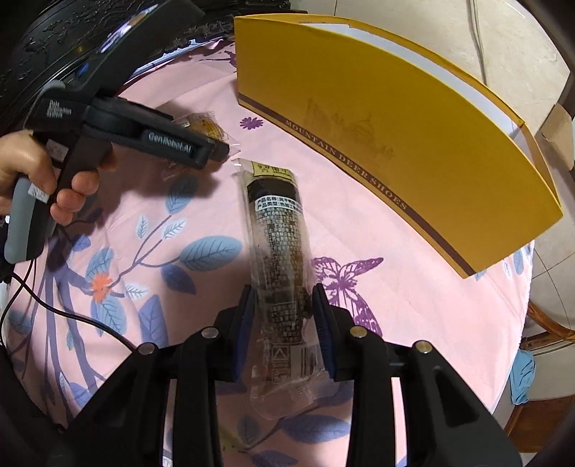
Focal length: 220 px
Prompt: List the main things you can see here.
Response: I can see a wrapped bar, a yellow box, a pink floral cloth, a hand holding a black gripper, another wrapped item, a black cable and my own gripper fingers.

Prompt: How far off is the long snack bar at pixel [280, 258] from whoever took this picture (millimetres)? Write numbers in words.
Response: One hundred seventeen millimetres.

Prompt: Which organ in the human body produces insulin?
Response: The pancreas

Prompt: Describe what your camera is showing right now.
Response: A wrapped bar in clear packaging lies on a pink cloth printed with flowers and leaves, just ahead of your dark gripper fingers. A yellow box sits behind it on the cloth. On the left, a hand holds another black gripper device near a second wrapped item.

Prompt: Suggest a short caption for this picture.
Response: Reaching for a wrapped bar on floral cloth

